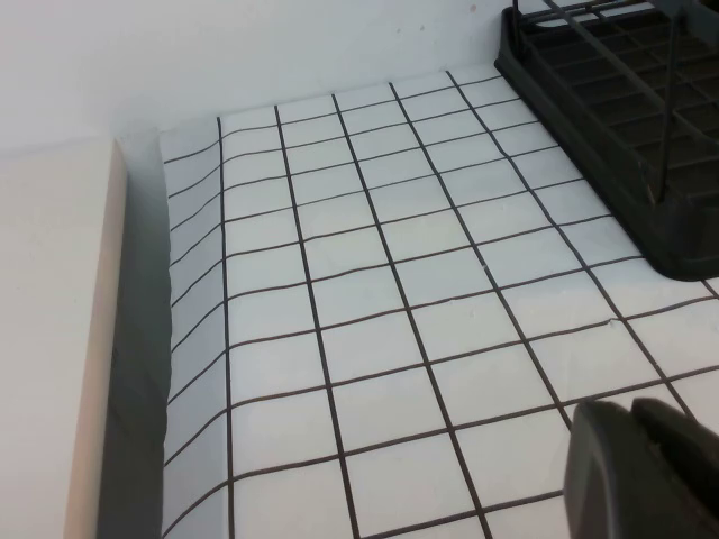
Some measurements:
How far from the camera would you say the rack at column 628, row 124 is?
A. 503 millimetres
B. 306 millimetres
A
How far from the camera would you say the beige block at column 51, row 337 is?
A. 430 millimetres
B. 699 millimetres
A
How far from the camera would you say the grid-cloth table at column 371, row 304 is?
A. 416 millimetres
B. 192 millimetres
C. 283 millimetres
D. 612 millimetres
A
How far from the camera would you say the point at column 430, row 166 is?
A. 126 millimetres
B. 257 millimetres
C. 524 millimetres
C
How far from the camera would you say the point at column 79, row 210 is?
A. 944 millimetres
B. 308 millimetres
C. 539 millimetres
C
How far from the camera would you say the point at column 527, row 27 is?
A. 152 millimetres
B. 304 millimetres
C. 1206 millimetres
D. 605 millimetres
D
